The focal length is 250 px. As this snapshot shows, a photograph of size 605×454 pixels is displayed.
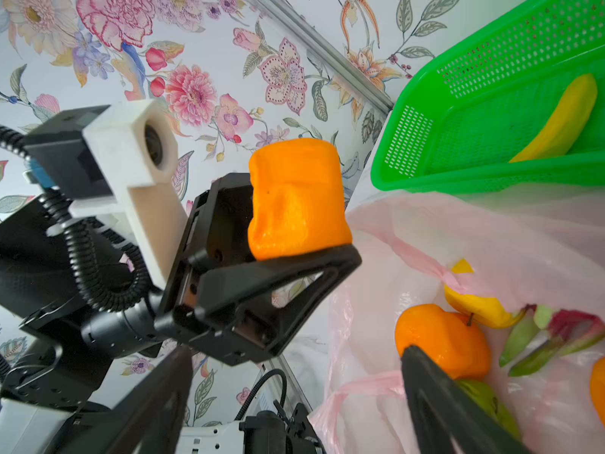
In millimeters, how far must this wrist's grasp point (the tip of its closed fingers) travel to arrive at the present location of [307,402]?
517

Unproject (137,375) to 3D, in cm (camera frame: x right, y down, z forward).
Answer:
(-40.3, 33.6, 61.9)

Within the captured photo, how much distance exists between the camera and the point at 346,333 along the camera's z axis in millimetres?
320

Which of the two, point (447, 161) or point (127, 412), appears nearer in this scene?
point (127, 412)

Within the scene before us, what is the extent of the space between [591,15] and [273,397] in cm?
82.9

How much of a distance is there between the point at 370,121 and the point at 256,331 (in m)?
0.780

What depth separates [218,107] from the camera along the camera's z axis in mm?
619

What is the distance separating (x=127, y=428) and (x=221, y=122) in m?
0.658

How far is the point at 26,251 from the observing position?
0.141 metres

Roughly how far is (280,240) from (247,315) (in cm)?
4.9

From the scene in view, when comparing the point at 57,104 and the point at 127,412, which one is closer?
the point at 127,412

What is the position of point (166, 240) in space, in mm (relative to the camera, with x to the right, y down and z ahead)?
(-77, 7, 141)

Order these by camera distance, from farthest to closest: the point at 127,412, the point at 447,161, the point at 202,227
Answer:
the point at 447,161, the point at 202,227, the point at 127,412

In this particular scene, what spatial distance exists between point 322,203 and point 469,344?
0.849 feet

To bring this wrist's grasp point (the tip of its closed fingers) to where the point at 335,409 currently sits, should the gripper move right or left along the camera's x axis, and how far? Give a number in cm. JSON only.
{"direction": "right", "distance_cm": 3.7}

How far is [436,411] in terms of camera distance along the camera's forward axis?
7.7cm

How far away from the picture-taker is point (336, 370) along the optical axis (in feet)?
1.024

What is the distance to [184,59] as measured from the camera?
1.891 feet

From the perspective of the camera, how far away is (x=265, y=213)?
11.9 cm

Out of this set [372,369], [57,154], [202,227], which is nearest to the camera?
[57,154]

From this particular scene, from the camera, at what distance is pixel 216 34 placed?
0.596 meters

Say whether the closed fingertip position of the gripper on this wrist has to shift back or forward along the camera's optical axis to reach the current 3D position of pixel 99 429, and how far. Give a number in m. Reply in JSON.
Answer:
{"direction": "back", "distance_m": 0.036}

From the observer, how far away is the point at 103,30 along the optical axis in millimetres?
510

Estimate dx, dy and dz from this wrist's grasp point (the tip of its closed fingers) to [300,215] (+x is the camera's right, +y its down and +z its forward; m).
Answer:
(0.003, -0.051, 0.019)

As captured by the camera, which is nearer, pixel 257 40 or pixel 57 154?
pixel 57 154

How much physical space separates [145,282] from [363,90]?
2.511ft

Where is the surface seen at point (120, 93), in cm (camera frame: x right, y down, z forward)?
(-40.6, -27.8, 53.6)
